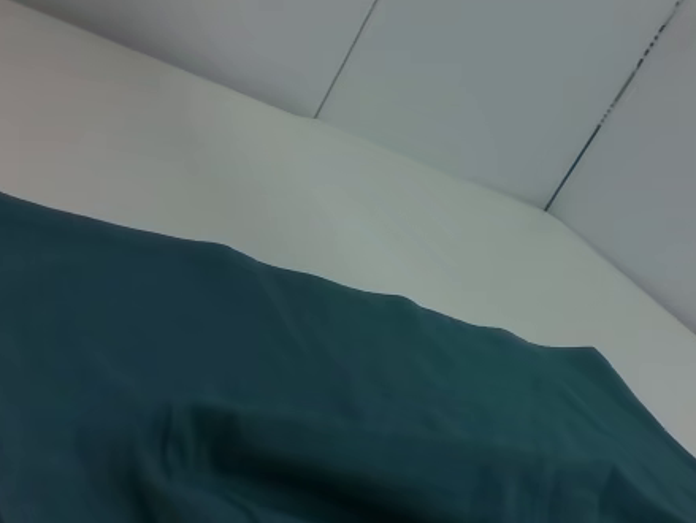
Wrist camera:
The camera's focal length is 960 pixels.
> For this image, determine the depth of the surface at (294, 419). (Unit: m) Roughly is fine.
It's about 0.42m away.
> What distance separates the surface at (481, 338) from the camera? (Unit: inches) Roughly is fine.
Estimated at 26in.
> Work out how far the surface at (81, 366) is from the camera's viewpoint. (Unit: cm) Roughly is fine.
39cm from the camera.
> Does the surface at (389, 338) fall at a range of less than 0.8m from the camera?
yes
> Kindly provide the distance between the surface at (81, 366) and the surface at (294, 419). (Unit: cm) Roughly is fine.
I'd say 9cm.
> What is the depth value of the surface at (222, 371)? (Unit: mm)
It's about 445mm away.
